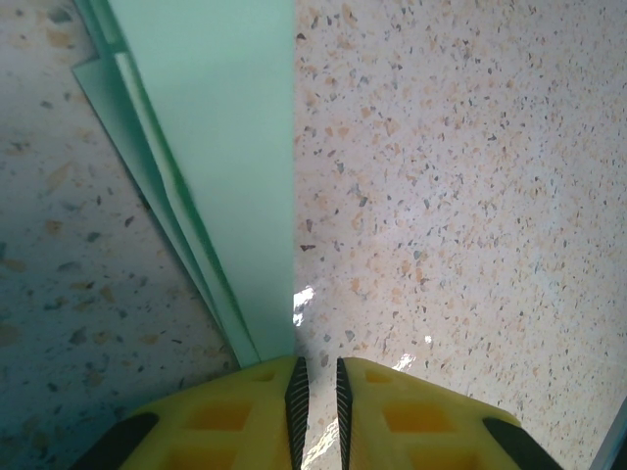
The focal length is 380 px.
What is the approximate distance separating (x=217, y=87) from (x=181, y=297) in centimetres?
4.2

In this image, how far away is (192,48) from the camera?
0.071 m

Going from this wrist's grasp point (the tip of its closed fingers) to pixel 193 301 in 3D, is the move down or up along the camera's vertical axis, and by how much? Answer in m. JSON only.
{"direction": "up", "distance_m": 0.021}

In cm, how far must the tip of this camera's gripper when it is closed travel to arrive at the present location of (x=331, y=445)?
2.6

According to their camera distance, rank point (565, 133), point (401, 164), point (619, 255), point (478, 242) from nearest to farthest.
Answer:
1. point (401, 164)
2. point (478, 242)
3. point (565, 133)
4. point (619, 255)

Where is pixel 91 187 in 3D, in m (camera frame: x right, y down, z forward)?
(-0.038, -0.008, 0.065)

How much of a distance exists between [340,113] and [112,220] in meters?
0.058

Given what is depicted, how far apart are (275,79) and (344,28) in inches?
1.02

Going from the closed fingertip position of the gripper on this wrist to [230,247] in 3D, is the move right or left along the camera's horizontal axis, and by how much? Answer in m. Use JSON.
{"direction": "left", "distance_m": 0.019}

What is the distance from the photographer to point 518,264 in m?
0.155

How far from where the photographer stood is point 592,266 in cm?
20.3

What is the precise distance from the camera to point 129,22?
2.54 inches

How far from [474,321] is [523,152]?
69 millimetres

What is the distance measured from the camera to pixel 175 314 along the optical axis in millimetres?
76

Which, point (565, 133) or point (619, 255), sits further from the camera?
point (619, 255)

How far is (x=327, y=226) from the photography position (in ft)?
0.314

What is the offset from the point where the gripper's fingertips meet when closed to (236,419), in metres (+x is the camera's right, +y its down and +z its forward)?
(-0.015, -0.001, -0.025)

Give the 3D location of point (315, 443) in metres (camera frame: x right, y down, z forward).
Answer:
(0.001, 0.055, 0.100)

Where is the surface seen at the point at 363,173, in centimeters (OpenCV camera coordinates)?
(1.3, -1.6, 10.1)

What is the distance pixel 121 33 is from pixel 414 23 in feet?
0.259

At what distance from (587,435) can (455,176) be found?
0.204 m

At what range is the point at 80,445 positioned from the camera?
0.222 ft

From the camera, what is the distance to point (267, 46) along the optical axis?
0.080 m

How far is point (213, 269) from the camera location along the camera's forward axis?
78 mm

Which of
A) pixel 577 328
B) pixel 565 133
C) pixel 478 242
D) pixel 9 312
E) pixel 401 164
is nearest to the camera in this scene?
pixel 9 312

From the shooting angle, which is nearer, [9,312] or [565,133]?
[9,312]

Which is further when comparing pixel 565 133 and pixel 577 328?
pixel 577 328
